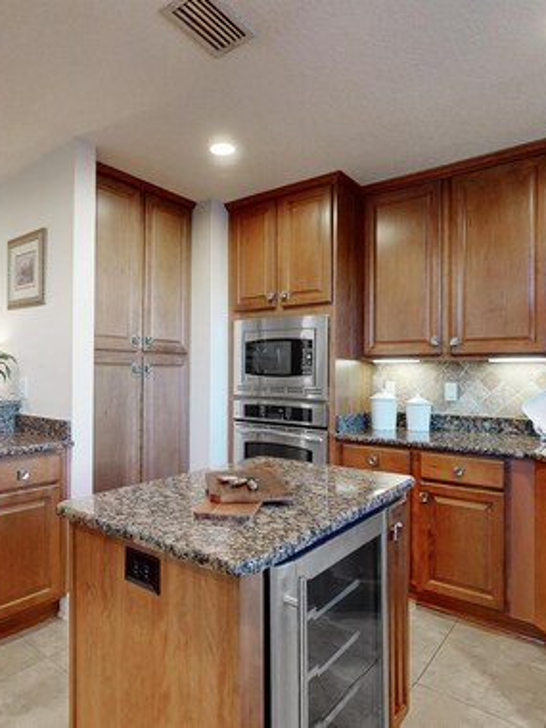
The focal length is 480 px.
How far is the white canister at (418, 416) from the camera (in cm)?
296.3
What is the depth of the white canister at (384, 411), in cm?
306.8
